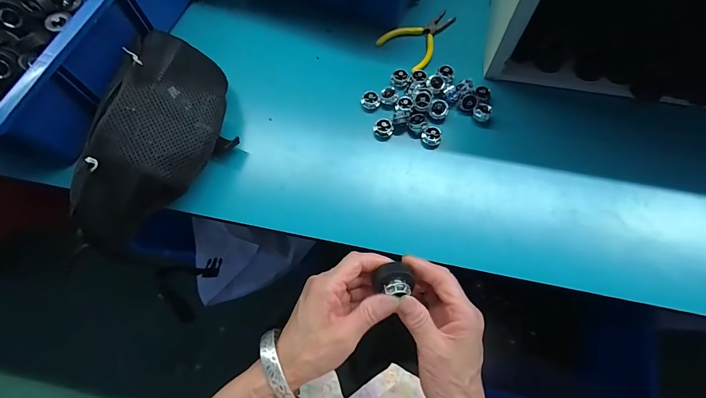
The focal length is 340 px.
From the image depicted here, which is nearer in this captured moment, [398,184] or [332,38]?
[398,184]

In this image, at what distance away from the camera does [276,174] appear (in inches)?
17.10

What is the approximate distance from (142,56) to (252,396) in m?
0.40

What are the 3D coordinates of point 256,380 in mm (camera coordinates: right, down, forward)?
(-76, 142, 266)

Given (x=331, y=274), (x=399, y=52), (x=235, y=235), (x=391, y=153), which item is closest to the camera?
(x=331, y=274)

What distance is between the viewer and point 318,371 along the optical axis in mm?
266

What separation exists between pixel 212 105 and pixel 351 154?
0.18 m

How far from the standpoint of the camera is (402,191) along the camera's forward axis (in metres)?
0.42

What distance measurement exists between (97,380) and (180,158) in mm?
968

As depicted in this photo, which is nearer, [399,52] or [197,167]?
[197,167]

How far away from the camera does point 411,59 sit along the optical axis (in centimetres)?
48.5

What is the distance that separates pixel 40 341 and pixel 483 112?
4.542ft

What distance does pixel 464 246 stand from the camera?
393 mm

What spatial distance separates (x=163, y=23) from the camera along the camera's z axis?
50.4cm

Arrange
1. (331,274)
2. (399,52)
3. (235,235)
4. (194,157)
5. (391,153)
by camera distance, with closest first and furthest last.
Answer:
(331,274)
(194,157)
(391,153)
(399,52)
(235,235)

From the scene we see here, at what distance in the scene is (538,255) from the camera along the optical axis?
39.0 centimetres

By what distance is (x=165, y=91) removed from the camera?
1.289 feet

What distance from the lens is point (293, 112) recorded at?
46.6 centimetres

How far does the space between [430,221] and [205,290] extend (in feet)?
2.06

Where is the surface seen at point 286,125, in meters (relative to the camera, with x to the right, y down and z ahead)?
(-0.090, -0.100, 0.460)

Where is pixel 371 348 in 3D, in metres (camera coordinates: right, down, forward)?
(0.033, 0.270, 0.614)

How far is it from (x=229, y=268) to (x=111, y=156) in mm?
499

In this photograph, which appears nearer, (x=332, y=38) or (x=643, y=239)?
(x=643, y=239)
